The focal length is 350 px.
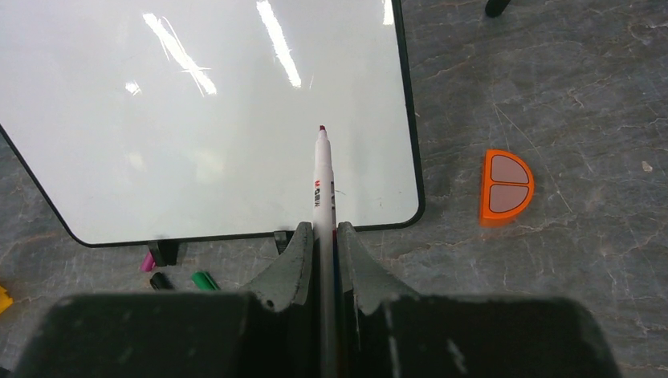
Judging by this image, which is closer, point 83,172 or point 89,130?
point 89,130

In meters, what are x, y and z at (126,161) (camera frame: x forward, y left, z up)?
(0.345, 0.208, 0.027)

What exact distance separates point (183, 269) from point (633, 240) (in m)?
0.431

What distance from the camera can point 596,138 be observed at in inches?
12.33

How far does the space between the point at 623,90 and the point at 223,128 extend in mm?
368

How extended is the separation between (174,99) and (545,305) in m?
0.324

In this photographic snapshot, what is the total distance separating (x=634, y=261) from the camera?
27.5 cm

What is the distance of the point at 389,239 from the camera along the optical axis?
337 mm

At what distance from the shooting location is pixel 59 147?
358 millimetres

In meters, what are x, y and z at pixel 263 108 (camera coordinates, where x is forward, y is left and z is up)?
(0.286, 0.058, 0.066)

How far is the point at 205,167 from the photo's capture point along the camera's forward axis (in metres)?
0.325

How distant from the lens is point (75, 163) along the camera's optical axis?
1.186 feet

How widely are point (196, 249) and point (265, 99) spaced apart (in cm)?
20.9

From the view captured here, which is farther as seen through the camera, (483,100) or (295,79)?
(483,100)

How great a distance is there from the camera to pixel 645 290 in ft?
0.876

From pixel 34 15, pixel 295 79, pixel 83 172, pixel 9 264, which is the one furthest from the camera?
pixel 9 264

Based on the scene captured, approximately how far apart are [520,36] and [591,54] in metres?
0.068

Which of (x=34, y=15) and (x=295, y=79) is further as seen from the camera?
(x=34, y=15)

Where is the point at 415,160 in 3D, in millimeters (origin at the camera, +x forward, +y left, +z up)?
(276, -65, 23)

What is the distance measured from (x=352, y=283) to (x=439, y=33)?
39.4cm

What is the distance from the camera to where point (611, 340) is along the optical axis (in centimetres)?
26.3

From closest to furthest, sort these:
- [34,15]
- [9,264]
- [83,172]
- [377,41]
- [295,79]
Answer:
[377,41]
[295,79]
[34,15]
[83,172]
[9,264]

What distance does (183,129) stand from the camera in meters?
0.312
